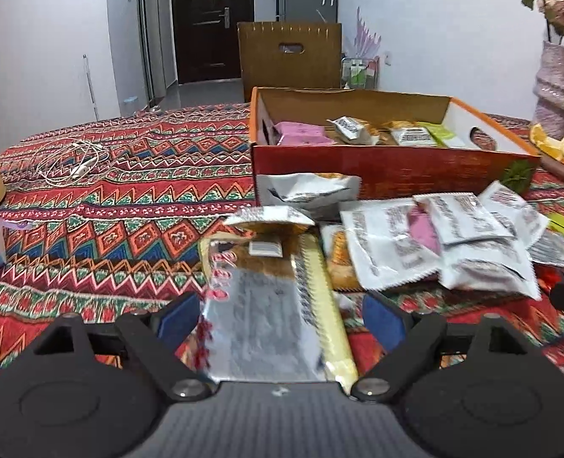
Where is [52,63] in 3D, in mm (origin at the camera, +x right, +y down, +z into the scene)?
(-1975, -1396, 1886)

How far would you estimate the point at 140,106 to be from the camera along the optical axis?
279.1 centimetres

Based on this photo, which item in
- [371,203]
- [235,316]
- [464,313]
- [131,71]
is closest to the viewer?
[235,316]

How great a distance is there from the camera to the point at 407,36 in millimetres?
1349

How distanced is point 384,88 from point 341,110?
1.58 m

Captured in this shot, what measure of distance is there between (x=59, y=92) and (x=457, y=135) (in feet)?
9.67

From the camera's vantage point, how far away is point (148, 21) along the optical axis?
283.8 cm

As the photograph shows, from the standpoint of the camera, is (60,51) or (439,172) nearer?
(439,172)

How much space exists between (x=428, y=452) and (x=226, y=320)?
126mm

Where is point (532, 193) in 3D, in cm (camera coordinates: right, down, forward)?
(34.0, -4.5, 32.6)

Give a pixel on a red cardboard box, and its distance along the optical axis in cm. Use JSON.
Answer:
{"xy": [390, 169], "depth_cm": 26.2}

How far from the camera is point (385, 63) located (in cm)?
166.4

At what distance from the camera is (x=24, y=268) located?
8.68 inches

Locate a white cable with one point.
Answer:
(73, 161)

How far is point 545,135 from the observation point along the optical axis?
0.41m

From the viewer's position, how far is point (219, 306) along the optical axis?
0.16 metres

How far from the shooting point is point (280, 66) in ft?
3.43

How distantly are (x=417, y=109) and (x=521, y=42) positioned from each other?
0.69 meters
